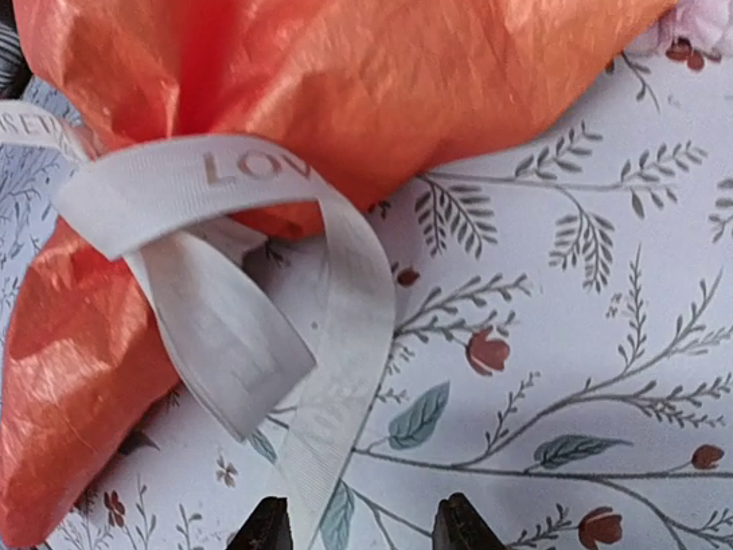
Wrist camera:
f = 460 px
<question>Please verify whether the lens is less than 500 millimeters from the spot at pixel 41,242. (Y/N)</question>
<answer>Y</answer>
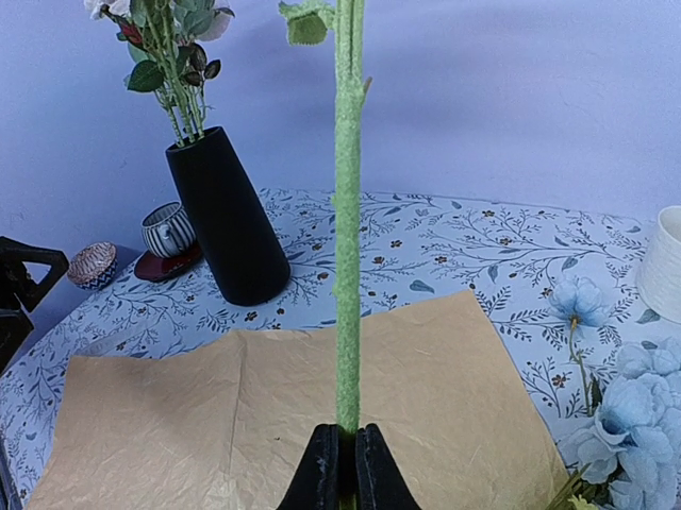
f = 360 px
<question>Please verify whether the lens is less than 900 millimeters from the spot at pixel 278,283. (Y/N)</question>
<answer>Y</answer>
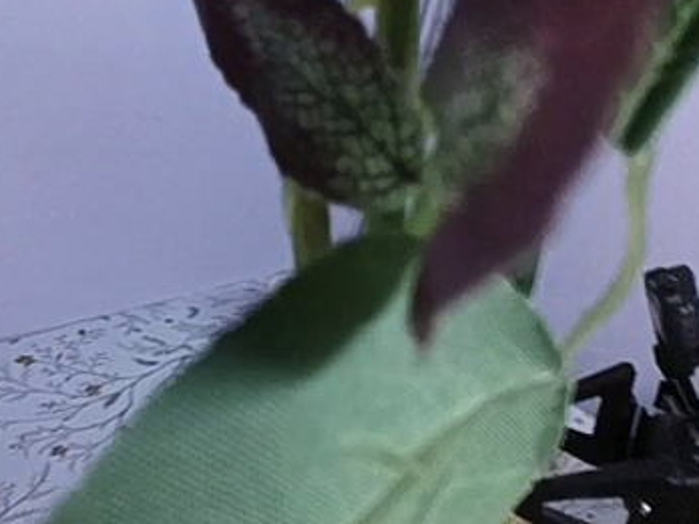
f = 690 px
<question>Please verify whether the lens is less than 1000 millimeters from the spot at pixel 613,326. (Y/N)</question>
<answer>Y</answer>
